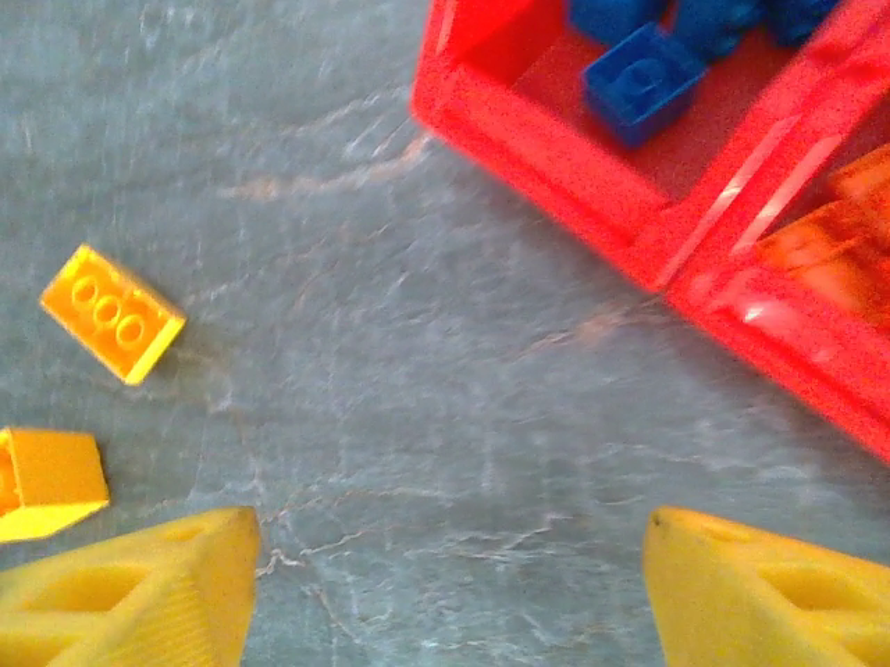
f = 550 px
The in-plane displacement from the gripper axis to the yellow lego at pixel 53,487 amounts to 6 in left and 3 in down.
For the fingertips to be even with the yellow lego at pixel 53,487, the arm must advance 3 in.
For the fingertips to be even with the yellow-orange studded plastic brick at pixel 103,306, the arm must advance 6 in.
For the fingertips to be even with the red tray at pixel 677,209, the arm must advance 4 in.
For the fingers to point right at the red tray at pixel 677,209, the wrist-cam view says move up.
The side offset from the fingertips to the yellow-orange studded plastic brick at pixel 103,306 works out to 6 in left.
